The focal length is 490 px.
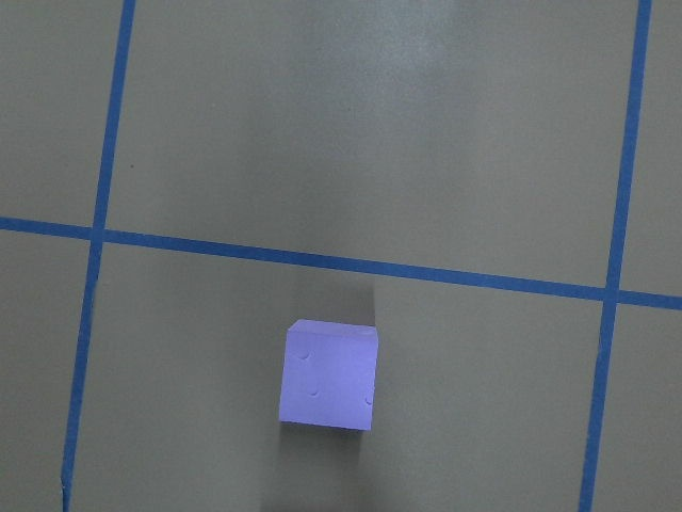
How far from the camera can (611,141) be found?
37.7 centimetres

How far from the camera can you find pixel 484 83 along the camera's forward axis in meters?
0.38

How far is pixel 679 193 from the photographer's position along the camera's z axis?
375mm

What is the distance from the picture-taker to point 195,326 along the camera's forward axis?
387 millimetres

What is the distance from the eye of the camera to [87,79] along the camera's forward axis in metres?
0.39

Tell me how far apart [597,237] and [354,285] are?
0.19 meters

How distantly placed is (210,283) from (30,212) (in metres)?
0.16

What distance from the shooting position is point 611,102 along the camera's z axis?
1.237 feet

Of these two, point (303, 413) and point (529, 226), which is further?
point (529, 226)

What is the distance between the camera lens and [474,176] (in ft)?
1.25

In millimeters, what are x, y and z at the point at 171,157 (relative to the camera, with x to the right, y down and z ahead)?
(-134, -77, 388)

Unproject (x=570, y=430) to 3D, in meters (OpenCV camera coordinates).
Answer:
(0.176, 0.135, 0.376)

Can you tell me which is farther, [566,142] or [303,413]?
[566,142]

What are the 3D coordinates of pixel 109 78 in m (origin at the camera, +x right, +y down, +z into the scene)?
(-0.185, -0.140, 0.390)

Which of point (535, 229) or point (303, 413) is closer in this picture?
point (303, 413)

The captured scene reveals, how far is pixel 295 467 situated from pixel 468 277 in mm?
199

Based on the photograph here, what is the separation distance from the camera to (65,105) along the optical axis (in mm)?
391

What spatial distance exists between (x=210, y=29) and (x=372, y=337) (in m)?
0.27

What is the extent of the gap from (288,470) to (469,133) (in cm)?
29.7

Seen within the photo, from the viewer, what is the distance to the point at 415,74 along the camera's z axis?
1.254 ft

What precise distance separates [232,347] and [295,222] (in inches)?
4.31
